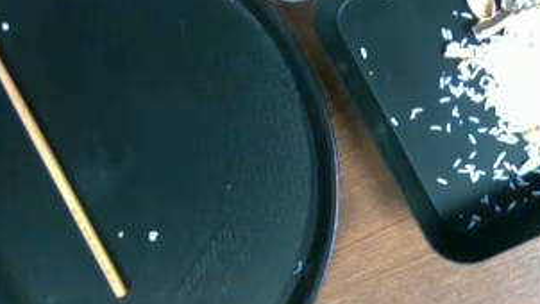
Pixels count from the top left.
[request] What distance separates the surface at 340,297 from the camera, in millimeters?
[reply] 399 millimeters.
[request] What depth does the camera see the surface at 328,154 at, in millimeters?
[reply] Maybe 369 millimeters.
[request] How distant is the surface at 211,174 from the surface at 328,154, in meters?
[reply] Roughly 0.086 meters.
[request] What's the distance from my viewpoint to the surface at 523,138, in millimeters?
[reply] 350 millimeters.
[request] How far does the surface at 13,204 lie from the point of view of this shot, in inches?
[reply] Its depth is about 17.7 inches.
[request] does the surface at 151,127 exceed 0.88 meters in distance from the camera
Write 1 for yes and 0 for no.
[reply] 0
